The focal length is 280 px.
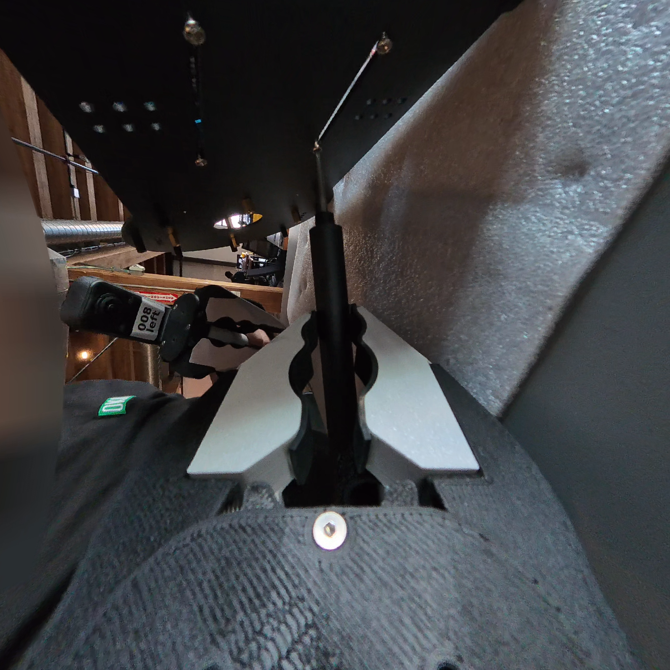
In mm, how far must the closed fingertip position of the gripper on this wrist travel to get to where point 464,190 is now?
81

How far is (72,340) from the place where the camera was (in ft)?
12.535

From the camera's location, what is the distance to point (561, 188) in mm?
69

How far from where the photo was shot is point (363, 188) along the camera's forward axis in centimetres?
17.4

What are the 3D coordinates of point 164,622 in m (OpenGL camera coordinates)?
(-0.025, -0.041, -0.041)

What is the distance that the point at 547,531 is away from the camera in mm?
53

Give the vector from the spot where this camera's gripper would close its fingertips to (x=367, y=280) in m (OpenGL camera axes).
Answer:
(0.021, 0.018, -0.010)

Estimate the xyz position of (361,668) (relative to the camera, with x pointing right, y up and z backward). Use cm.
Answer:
(0.3, -4.4, -3.7)

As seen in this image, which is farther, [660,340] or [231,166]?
[231,166]

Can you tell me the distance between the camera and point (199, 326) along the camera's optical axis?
11.06 inches

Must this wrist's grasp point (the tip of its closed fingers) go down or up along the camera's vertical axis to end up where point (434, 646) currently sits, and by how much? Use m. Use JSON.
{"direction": "down", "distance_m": 0.056}

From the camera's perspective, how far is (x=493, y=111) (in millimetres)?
88

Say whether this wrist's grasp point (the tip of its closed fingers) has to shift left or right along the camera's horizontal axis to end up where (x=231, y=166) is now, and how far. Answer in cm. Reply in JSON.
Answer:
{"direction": "left", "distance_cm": 4.8}

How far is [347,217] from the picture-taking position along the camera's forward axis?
19.6 cm

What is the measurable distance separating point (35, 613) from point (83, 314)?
0.208 metres

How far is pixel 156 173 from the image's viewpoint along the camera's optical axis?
0.122 metres

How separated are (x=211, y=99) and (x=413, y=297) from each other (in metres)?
0.100

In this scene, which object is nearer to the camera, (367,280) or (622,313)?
(622,313)

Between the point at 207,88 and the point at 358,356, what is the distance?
9.7 cm

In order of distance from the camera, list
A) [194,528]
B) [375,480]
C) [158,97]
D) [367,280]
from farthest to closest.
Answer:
[367,280] → [375,480] → [158,97] → [194,528]

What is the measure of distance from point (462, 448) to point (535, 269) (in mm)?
50

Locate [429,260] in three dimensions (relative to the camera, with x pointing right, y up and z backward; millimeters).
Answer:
(38, 30, -114)

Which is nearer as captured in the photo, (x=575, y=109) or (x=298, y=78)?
(x=575, y=109)

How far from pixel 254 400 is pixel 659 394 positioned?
9.0cm

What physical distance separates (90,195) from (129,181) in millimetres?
5490

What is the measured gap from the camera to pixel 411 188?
127mm

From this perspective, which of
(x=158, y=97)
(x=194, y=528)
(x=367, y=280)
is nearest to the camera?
(x=194, y=528)
